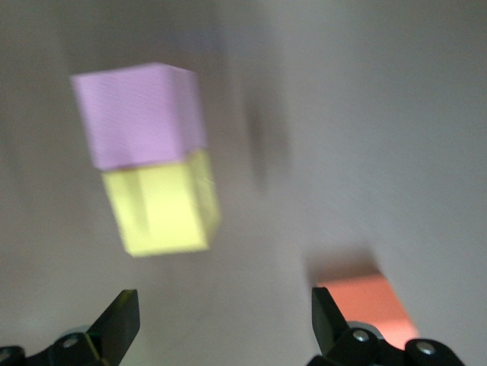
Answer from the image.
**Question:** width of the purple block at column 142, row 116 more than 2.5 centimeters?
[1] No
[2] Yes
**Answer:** [2] Yes

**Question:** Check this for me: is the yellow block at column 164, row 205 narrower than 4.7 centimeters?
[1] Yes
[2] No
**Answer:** [2] No

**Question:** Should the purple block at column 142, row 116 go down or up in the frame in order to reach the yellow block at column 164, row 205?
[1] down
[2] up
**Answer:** [1] down

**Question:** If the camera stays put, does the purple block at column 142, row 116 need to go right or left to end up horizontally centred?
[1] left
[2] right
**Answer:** [2] right

